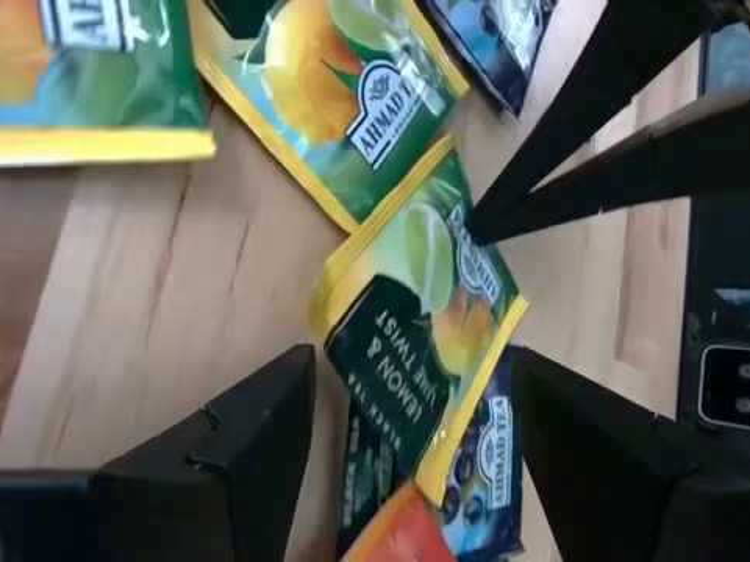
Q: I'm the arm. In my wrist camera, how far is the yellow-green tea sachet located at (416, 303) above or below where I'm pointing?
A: 0.3 inches up
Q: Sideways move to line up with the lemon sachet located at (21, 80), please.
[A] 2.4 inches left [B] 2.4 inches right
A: A
